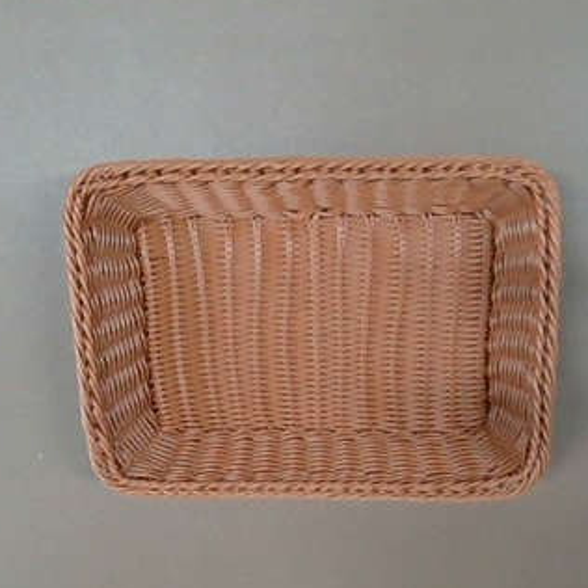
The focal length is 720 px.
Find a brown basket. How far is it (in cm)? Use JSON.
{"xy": [304, 328], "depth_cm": 57.6}
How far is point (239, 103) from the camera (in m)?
0.539
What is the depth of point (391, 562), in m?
0.622
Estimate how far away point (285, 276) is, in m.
0.566
